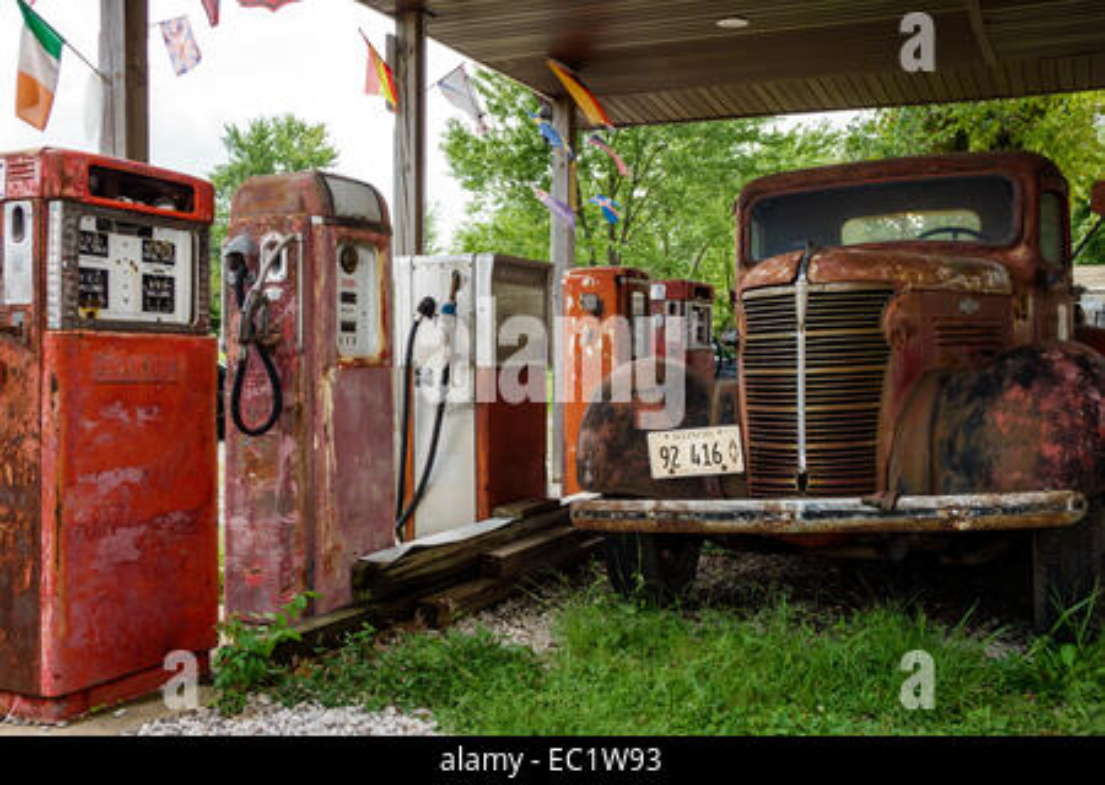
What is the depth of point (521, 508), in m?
5.861
